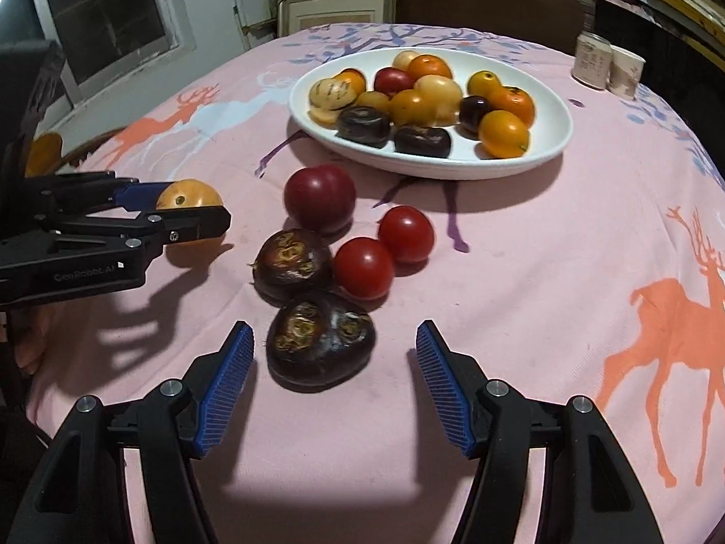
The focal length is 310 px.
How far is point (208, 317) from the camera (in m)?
0.156
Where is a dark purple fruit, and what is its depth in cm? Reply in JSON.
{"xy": [321, 337], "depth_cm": 12.1}
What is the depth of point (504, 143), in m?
0.184
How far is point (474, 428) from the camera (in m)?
0.063
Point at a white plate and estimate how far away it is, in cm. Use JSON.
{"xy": [468, 162], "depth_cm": 16.1}
